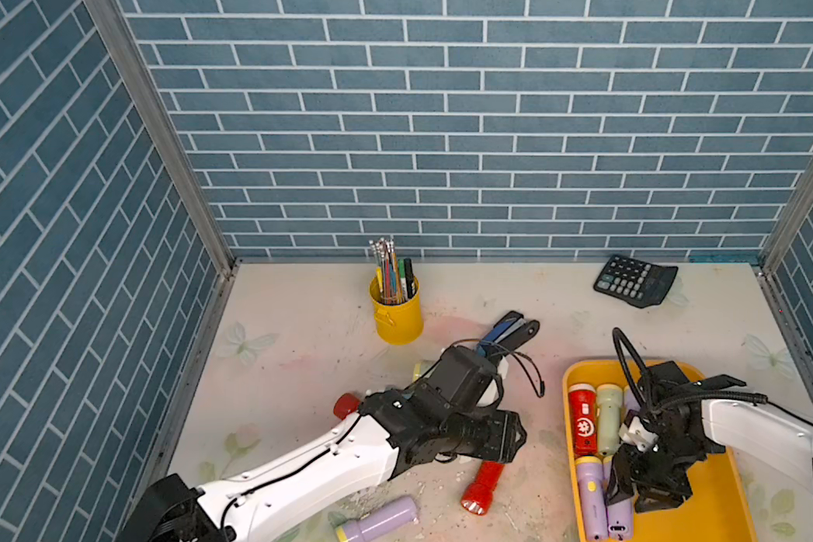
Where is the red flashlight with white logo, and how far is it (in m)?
(582, 399), 0.986 m
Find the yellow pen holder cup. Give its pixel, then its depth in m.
(401, 324), 1.053 m
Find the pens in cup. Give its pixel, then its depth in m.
(395, 282), 1.054 m
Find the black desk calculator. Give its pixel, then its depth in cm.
(639, 284), 117.5 cm
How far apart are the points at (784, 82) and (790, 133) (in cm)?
11.1
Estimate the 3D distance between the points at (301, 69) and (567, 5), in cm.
44.3
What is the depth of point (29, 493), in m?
0.726
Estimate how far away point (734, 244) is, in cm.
126.5
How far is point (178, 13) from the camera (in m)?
0.884
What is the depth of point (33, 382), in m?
0.732
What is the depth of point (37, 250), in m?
0.740
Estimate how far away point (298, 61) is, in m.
0.945
